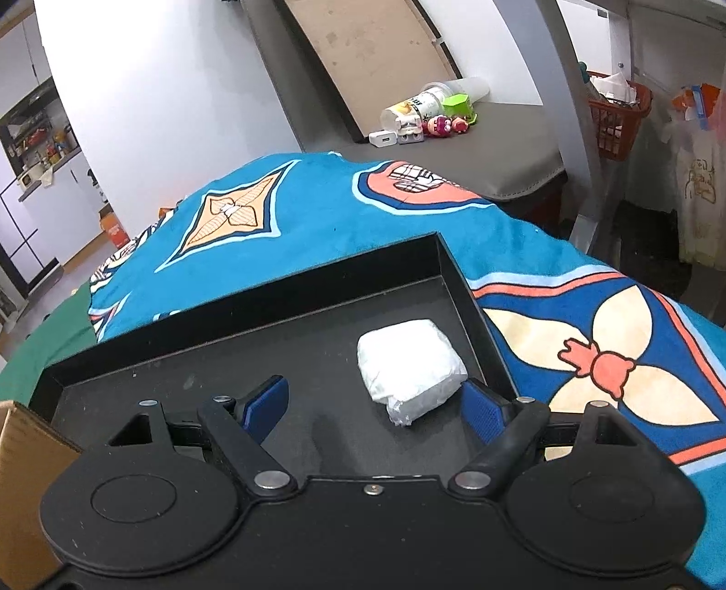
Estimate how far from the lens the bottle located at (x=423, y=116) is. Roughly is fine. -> 0.51 m
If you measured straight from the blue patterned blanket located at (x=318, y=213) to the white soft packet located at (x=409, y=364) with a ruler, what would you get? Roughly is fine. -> 0.22 m
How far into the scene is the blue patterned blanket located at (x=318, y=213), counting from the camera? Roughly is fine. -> 0.31 m
